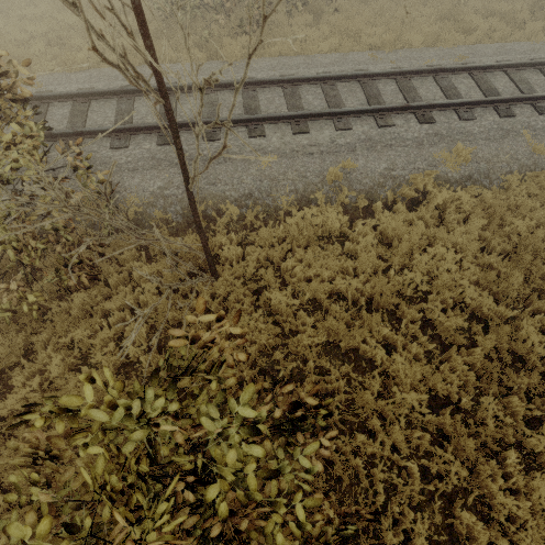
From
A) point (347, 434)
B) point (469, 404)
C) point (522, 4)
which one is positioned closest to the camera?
point (347, 434)

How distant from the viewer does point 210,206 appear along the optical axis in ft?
25.4

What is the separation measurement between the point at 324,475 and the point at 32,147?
250 inches

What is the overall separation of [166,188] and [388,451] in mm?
6611

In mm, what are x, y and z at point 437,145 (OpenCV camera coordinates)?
(3947, -2985, 8394)

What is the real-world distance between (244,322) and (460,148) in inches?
250

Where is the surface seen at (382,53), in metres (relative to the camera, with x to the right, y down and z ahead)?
(3.34, -6.53, 10.90)

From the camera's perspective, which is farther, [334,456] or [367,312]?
[367,312]

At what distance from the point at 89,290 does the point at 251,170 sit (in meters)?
4.13

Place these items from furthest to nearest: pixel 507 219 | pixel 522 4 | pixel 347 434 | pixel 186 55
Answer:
1. pixel 522 4
2. pixel 186 55
3. pixel 507 219
4. pixel 347 434

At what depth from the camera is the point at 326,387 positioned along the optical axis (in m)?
5.52

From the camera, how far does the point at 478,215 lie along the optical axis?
291 inches

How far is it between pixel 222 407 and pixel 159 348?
385 cm

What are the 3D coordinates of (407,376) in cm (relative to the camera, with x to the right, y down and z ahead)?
(219, 169, 547)

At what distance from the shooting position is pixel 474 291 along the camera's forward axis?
6142 mm

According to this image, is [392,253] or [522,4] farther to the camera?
[522,4]

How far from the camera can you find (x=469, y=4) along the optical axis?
1301 centimetres

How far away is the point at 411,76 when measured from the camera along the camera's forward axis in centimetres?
966

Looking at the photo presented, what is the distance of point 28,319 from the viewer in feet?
20.1

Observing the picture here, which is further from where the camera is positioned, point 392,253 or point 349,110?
point 349,110

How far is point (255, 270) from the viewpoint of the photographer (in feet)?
22.4

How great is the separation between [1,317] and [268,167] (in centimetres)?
585

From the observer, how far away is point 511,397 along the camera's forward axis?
5342 mm
